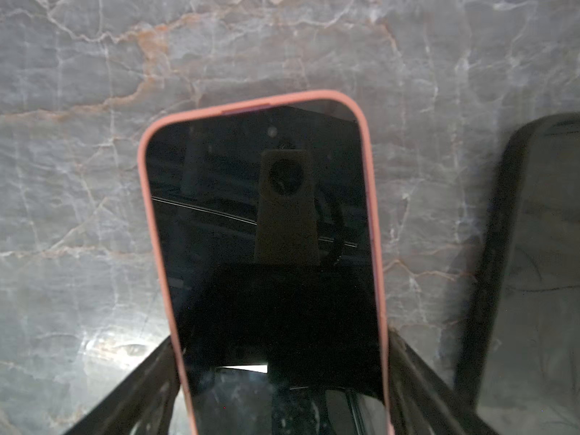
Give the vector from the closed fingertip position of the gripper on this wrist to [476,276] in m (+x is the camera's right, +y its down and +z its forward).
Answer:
(0.076, -0.026, 0.002)

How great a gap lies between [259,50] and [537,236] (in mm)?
111

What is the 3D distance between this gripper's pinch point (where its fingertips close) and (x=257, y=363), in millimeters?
11

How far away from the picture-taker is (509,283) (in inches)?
3.46

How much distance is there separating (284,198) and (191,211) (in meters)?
0.032

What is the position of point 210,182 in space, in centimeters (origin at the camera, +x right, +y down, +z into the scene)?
(-2.7, -1.1, 8.1)

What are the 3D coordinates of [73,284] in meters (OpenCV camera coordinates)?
(-0.084, 0.024, 0.093)

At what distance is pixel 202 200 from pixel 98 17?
7.0 centimetres

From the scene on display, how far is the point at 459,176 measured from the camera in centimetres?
9.2

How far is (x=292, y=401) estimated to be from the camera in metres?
0.089

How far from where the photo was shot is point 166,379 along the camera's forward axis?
3.10 inches

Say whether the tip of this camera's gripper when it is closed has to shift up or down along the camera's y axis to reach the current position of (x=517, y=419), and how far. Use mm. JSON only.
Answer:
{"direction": "down", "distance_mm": 22}

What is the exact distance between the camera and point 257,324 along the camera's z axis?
0.086 metres

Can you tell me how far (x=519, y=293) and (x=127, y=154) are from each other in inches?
5.75

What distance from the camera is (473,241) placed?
3.76 inches

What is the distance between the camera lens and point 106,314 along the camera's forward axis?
9.5cm

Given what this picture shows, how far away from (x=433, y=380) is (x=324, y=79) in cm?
9.6

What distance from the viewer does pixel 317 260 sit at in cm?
8.5

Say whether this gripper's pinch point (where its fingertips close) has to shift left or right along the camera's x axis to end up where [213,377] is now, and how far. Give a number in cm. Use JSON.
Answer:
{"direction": "left", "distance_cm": 2.3}

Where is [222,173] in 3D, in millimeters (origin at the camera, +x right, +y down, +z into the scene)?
(-22, -14, 81)

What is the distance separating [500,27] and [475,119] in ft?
0.098

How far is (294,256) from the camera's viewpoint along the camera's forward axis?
8.4 centimetres
